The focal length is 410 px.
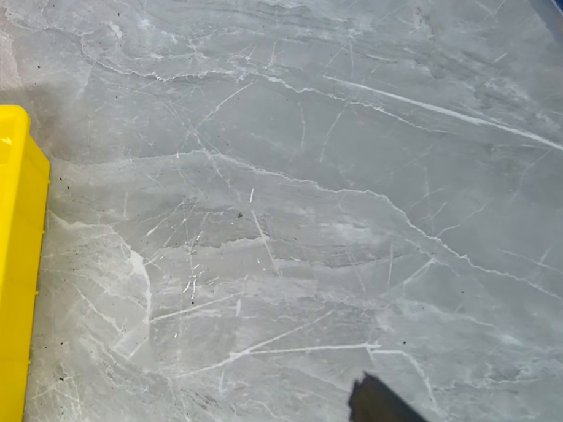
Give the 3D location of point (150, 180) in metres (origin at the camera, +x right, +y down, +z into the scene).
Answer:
(-0.111, -0.024, 0.341)

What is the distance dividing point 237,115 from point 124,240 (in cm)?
14.5

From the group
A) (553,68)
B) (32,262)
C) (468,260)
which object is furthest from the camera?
(553,68)

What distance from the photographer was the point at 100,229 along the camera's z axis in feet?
1.050

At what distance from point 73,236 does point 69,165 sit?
0.064 meters

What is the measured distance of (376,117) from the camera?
38.7 centimetres

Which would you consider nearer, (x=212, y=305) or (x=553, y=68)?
(x=212, y=305)

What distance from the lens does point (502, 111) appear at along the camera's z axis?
0.401m

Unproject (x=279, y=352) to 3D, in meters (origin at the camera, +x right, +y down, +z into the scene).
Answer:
(-0.005, 0.091, 0.310)

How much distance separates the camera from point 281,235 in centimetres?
34.0

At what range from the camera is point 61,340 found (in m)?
0.287

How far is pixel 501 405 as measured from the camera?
1.054ft

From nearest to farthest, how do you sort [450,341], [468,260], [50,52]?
[450,341]
[468,260]
[50,52]

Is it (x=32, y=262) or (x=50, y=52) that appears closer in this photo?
(x=32, y=262)

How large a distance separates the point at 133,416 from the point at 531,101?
0.386 metres

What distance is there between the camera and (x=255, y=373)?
30.3 cm

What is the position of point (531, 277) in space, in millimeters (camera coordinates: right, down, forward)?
(160, 39, 353)

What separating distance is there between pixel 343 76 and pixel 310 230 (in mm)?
142

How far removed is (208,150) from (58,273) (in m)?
0.160

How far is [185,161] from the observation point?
1.151 feet

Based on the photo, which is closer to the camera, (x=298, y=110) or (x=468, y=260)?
(x=468, y=260)

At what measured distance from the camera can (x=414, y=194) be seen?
365mm

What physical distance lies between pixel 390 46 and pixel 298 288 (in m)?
0.228
